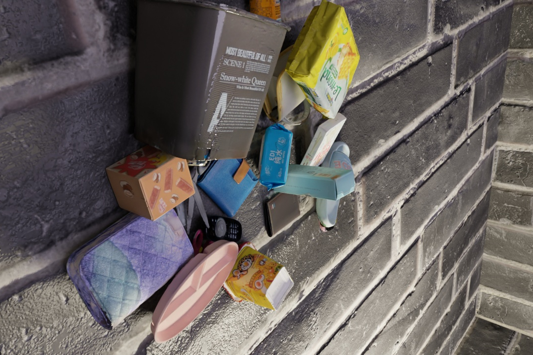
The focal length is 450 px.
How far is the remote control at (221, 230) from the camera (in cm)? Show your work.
Opposite edges: (205, 228), (242, 228)
Actual span parallel to the image plane ≈ 7.5 cm
Span in the image = 242 − 205 = 37 px
Distance = focal length × actual span ÷ span in the image = 450 × 7.5 ÷ 37 = 91.2 cm
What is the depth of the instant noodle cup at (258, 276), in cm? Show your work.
Opposite edges: (234, 265), (284, 299)
Actual span parallel to the image plane ≈ 13.1 cm
Span in the image = √((284 − 234)² + (299 − 265)²) = 60 px
Distance = focal length × actual span ÷ span in the image = 450 × 13.1 ÷ 60 = 98.2 cm
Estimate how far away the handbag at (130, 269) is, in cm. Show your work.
Opposite edges: (81, 298), (183, 226)
Actual span parallel to the image plane ≈ 20.5 cm
Span in the image = √((183 − 81)² + (298 − 226)²) = 125 px
Distance = focal length × actual span ÷ span in the image = 450 × 20.5 ÷ 125 = 73.8 cm
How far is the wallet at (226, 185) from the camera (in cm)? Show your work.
Opposite edges: (209, 164), (245, 199)
Actual span parallel to the image plane ≈ 10.2 cm
Span in the image = √((245 − 209)² + (199 − 164)²) = 50 px
Distance = focal length × actual span ÷ span in the image = 450 × 10.2 ÷ 50 = 91.8 cm
